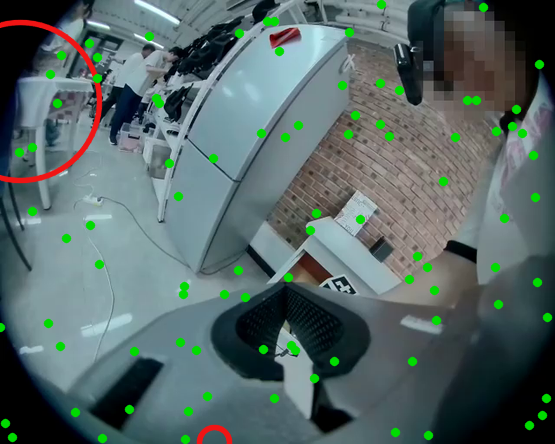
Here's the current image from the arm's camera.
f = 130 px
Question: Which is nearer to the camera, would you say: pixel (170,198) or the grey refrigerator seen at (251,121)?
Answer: the grey refrigerator seen at (251,121)

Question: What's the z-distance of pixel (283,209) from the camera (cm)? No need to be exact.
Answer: 106 cm

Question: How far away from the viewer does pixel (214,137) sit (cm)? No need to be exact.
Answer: 49 cm

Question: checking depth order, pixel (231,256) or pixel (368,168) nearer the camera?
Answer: pixel (368,168)

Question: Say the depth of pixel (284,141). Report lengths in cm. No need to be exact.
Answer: 55 cm

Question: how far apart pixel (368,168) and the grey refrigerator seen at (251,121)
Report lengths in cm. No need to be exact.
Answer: 78 cm

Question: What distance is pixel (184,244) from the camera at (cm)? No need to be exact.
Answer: 71 cm

